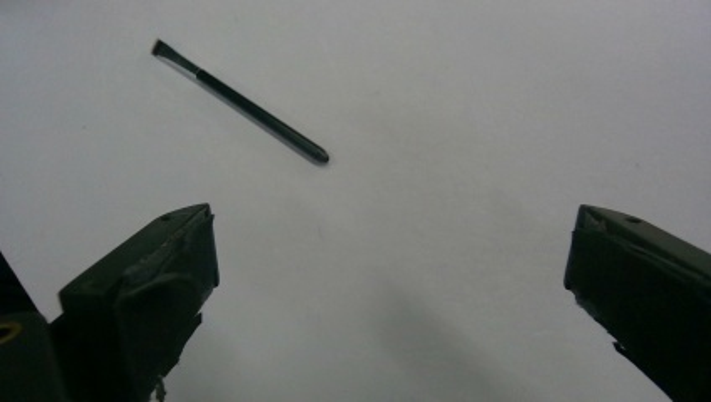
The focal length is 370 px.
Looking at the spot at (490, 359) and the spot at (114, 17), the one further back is the spot at (114, 17).
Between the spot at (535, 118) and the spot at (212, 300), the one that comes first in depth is the spot at (212, 300).
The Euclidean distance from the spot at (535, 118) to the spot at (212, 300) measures 7.6 in.
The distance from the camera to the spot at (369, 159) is 7.6 in.
